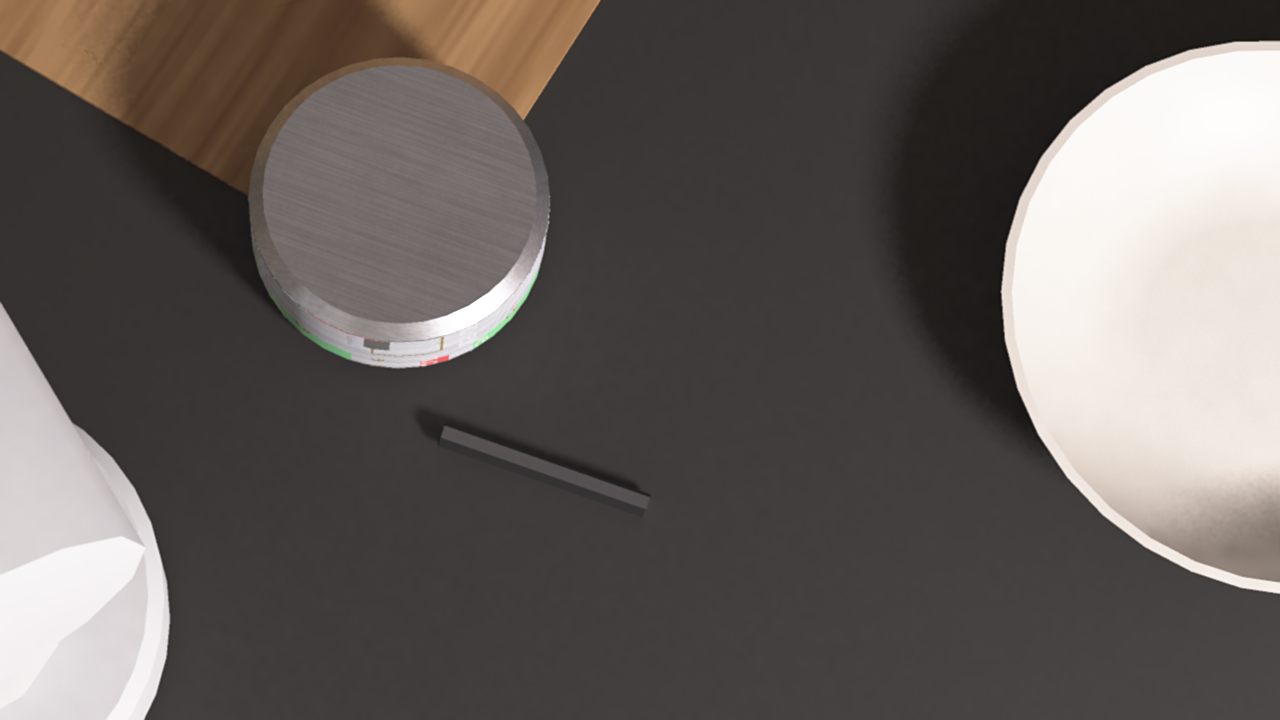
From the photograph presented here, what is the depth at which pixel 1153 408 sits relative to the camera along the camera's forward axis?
944 millimetres

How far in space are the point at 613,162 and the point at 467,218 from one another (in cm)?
6.5

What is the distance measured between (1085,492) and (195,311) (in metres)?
0.260

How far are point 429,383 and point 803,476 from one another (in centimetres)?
11.1

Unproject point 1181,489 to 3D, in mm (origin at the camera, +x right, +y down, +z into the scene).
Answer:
(157, 37, 934)

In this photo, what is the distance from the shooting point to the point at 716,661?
0.916 meters

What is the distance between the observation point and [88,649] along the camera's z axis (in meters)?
0.867

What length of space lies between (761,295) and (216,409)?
0.162 meters

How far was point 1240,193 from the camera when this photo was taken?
96.5 cm

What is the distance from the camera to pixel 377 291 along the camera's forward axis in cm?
90.0

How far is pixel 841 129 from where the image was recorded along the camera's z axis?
965 mm

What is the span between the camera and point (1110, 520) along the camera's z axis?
2.970 feet

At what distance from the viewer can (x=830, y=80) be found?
38.15 inches

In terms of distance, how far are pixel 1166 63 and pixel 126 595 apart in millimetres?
338

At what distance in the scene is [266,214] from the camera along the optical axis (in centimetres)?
90.4

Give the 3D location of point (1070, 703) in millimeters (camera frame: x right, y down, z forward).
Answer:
(123, 98, 921)

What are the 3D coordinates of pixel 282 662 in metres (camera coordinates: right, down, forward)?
(-0.100, 0.085, 0.906)

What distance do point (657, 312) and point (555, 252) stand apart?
0.035 metres
